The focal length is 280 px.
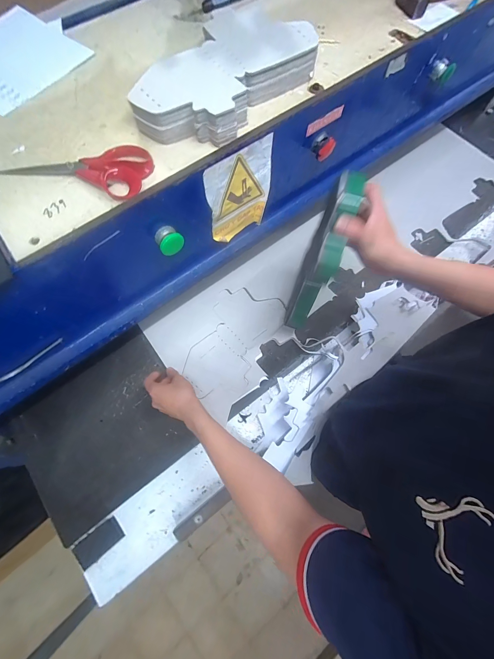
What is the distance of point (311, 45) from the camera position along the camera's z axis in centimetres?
40.1

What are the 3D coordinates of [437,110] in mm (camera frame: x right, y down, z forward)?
(471, -541, 685)

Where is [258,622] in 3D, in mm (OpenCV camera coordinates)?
(51, 1290, 1219)

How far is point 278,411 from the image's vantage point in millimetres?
607

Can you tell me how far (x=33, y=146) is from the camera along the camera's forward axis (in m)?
0.40

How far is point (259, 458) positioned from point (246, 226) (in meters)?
0.42

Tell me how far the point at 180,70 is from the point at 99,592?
0.88 m

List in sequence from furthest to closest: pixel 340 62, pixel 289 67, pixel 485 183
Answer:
1. pixel 485 183
2. pixel 340 62
3. pixel 289 67

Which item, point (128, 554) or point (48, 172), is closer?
point (48, 172)

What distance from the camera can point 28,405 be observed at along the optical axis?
585mm

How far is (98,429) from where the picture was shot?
1.888ft

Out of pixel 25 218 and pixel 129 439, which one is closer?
pixel 25 218

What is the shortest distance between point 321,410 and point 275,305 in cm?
25.6

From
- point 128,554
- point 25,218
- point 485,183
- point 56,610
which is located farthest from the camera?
point 56,610

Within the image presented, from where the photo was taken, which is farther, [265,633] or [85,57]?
[265,633]

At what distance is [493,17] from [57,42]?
815 mm

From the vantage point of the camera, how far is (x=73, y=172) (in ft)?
1.22

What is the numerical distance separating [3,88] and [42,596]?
1.76 metres

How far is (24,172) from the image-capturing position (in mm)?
379

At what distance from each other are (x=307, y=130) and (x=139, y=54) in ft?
1.03

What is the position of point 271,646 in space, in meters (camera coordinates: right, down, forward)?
(0.107, 1.360, 1.188)

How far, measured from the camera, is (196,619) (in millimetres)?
1193

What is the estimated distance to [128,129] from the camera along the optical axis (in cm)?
40.9
